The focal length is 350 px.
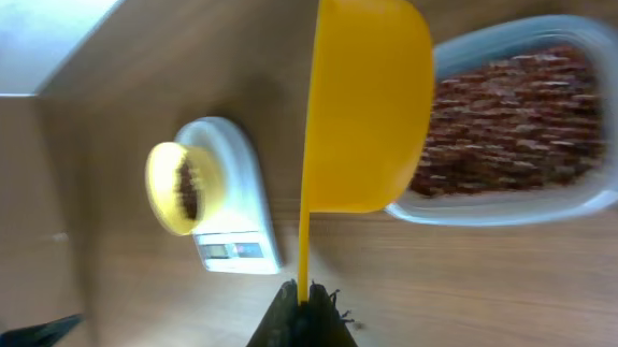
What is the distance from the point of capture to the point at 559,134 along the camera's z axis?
219 mm

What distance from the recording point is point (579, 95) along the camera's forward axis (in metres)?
0.210

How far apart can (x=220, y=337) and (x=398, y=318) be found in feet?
1.146

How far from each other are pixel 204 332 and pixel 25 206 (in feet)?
2.361

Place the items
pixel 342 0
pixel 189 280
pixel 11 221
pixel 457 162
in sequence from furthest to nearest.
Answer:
pixel 11 221 → pixel 189 280 → pixel 457 162 → pixel 342 0

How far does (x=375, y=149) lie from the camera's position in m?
0.100

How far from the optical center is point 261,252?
0.451 m

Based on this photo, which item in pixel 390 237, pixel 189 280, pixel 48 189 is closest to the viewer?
pixel 390 237

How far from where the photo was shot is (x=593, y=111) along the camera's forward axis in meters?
0.207

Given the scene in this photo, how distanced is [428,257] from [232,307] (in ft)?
1.130

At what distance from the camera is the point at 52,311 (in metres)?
0.974

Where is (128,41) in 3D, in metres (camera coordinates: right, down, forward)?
(-0.322, -0.236, 0.615)

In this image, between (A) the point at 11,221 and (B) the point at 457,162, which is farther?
(A) the point at 11,221

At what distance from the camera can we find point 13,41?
0.680 m

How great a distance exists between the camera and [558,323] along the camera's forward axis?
27.4 centimetres

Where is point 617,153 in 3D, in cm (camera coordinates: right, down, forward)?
(16.1, -1.1, 18.2)

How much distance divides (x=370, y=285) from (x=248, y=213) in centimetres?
17.5

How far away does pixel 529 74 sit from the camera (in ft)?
0.732

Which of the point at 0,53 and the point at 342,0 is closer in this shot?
the point at 342,0

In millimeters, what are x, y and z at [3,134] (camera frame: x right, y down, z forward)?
(-832, -106, 935)

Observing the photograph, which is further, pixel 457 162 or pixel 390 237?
pixel 390 237

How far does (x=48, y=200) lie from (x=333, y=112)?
1.181m

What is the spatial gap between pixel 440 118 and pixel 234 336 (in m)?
0.476
